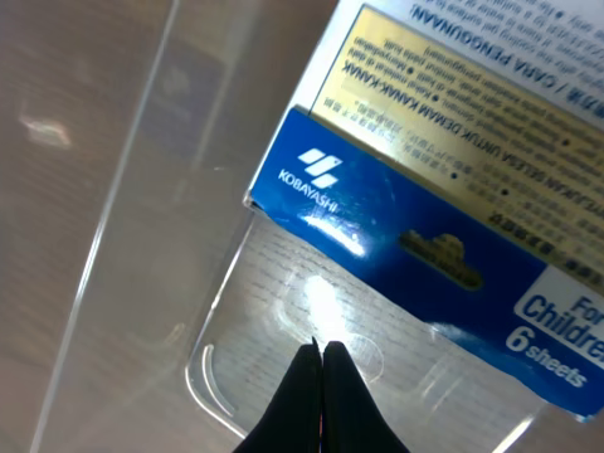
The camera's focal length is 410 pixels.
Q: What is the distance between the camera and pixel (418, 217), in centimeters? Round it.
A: 9 cm
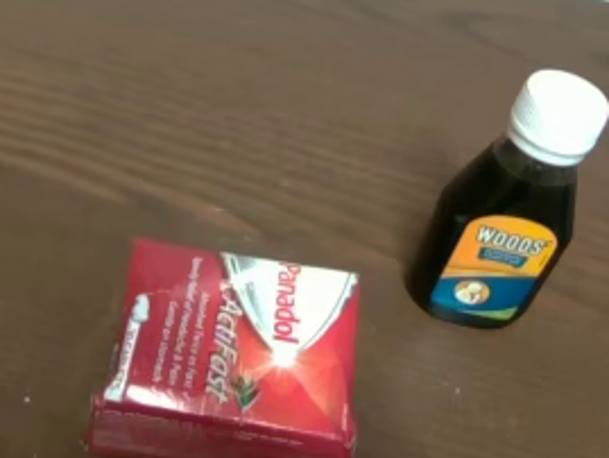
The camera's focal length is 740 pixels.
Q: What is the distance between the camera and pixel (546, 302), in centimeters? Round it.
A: 34 cm
